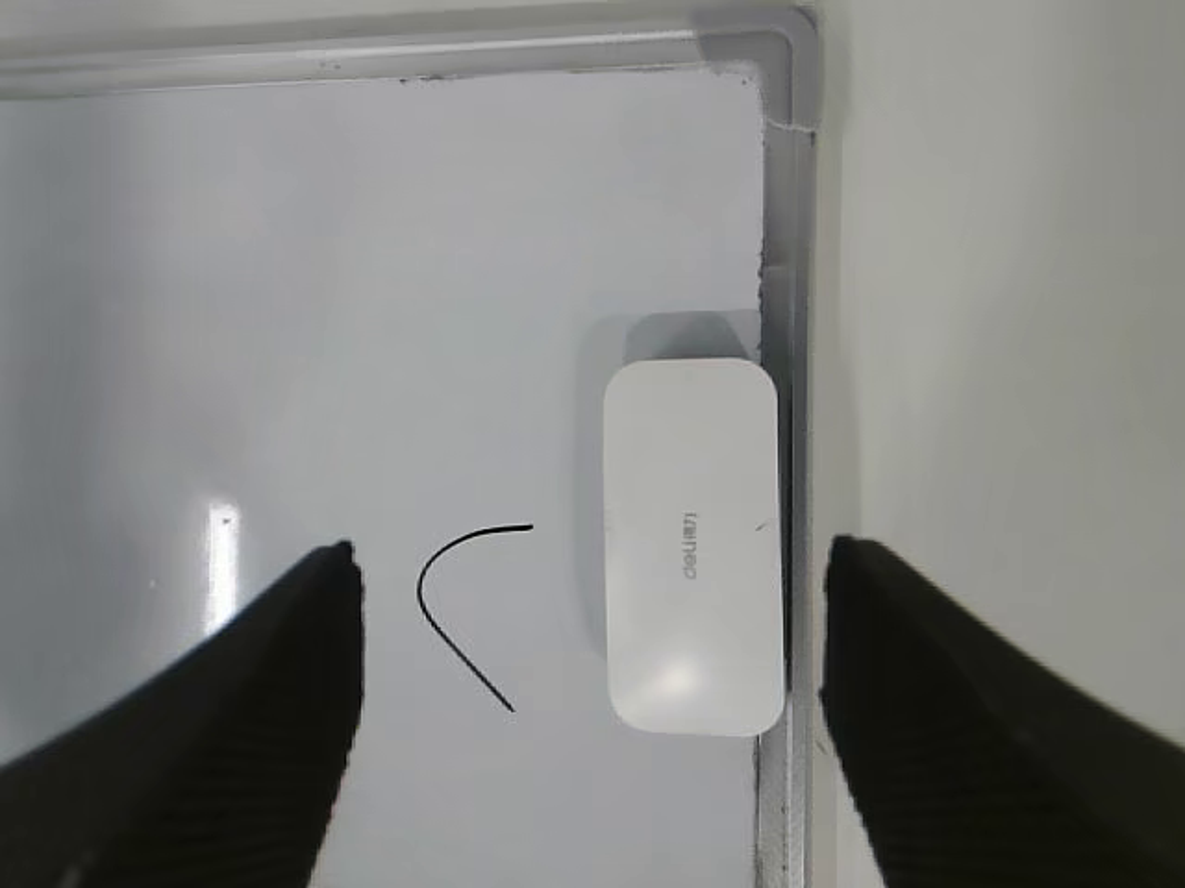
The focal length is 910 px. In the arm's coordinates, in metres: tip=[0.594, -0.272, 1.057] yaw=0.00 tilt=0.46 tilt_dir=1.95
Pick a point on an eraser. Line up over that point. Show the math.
Eraser: pixel (693, 546)
Where the gripper would land: (682, 475)
Error right in the image ~ 0.004 m
Error up in the image ~ -0.027 m
Image right, in the arm's axes = (cos(yaw), sin(yaw)) = (cos(0.00), sin(0.00)) = (1.000, 0.000)
Image up, in the arm's axes = (-sin(yaw), cos(yaw)) = (0.000, 1.000)
Move = error right * image right + error up * image up = 0.004 * (1.000, 0.000) + (-0.027) * (0.000, 1.000) = (0.004, -0.027) m
Goal = tip + move = (0.594, -0.272) + (0.004, -0.027) = (0.598, -0.299) m
Length of the move = sqrt(0.004**2 + (-0.027)**2) = 0.027 m
Lined up before the move (within 0.02 m)? 0.027 >= 0.02, so no
